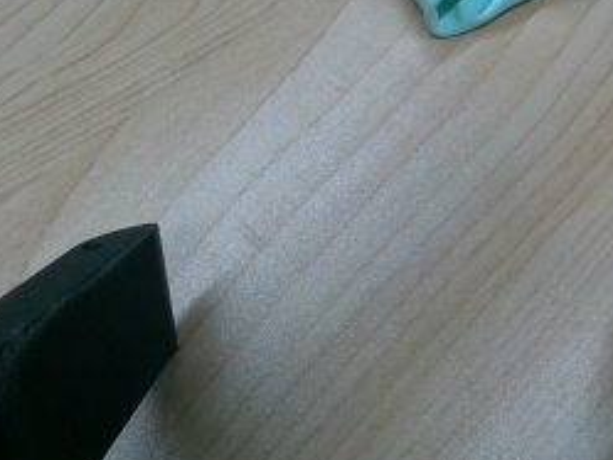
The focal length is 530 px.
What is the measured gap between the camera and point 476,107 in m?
0.112

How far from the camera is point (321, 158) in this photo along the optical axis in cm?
11.1

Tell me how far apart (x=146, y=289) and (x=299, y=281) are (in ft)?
0.096

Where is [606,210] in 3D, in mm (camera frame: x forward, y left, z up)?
(98, -59, 4)

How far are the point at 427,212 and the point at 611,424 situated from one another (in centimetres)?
5.0

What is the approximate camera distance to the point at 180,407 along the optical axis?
93 mm

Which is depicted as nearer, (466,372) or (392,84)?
(466,372)

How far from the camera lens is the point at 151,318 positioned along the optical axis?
0.266ft

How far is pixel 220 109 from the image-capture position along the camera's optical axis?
12.0 centimetres

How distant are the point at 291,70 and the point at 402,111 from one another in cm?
2.7

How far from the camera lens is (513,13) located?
0.122 m

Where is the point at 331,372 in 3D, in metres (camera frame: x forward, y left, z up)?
(0.092, -0.005, -0.025)

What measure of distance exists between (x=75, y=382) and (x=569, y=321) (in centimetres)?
7.7

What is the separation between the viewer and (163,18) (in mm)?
133

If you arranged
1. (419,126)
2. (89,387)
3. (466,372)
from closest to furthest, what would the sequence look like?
(89,387) → (466,372) → (419,126)

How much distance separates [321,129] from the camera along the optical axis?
0.114 meters

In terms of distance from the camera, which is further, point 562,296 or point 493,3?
point 493,3

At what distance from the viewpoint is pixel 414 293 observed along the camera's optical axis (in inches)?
3.78

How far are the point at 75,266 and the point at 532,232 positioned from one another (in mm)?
77

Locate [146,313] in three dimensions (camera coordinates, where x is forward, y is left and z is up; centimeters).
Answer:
(8.0, 2.2, -1.2)

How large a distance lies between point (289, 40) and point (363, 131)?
0.031m

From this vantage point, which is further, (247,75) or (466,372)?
(247,75)

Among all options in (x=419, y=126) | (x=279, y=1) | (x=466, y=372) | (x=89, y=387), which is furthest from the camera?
(x=279, y=1)
